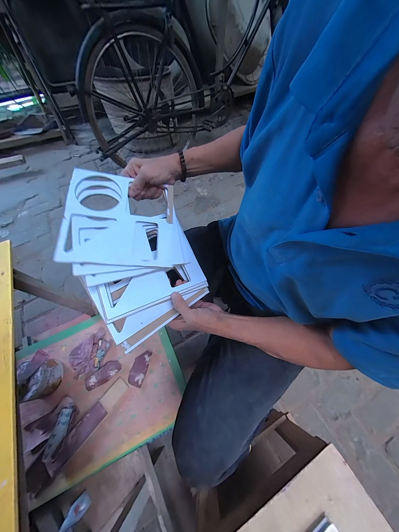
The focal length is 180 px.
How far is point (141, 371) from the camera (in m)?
0.555
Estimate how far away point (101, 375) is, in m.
0.535
